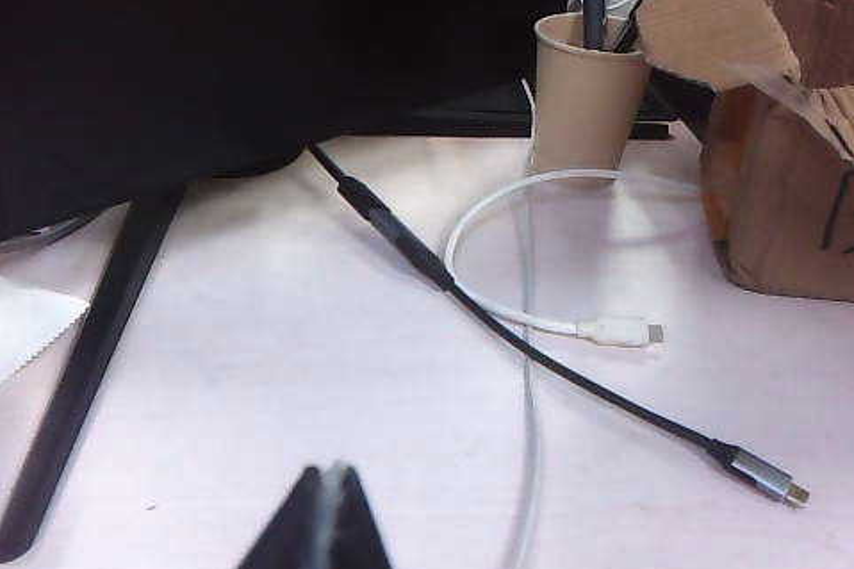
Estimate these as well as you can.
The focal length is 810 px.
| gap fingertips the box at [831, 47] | 42 centimetres |
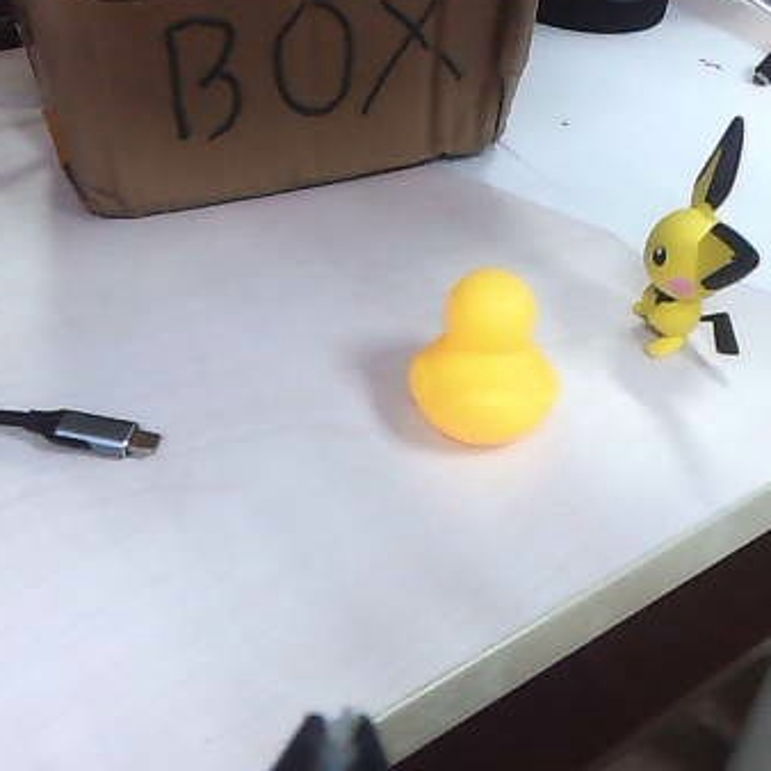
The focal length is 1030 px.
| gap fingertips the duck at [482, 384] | 20 centimetres |
